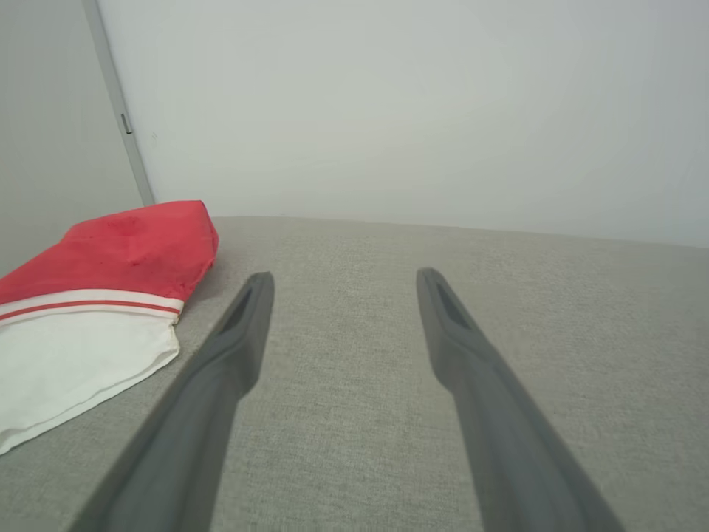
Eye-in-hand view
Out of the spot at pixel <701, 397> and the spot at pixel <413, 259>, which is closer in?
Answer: spot at pixel <701, 397>
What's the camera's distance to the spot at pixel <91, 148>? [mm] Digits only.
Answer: 606
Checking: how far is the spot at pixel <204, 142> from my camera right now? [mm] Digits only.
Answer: 679
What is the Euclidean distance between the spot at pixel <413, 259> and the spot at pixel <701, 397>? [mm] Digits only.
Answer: 255
